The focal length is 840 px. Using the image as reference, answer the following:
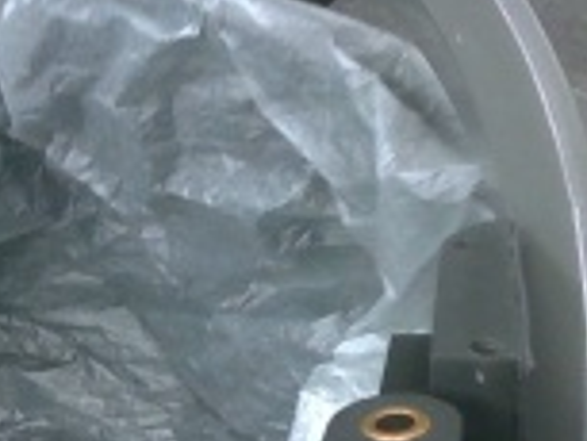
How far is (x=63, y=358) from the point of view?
277 mm

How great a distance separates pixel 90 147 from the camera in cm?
23.2

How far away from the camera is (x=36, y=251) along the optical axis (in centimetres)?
26.7

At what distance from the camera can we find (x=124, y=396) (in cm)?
27.2

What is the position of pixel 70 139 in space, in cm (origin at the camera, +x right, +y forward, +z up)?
(-5.5, 23.4, 2.1)

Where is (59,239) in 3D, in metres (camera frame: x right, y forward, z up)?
(-0.066, 0.265, -0.006)

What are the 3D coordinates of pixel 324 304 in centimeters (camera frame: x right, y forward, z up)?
(0.9, 22.6, -2.3)

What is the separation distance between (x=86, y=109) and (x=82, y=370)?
0.091m

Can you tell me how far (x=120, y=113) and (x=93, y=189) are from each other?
0.100 feet

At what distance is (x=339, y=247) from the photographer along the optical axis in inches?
8.48

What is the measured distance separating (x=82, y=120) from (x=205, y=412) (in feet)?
0.310

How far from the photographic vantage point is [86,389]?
0.900 ft

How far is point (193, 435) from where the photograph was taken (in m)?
0.265

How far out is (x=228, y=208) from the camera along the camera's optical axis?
22.0 cm

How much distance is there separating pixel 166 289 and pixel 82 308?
3.7 cm

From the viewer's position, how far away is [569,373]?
84 millimetres
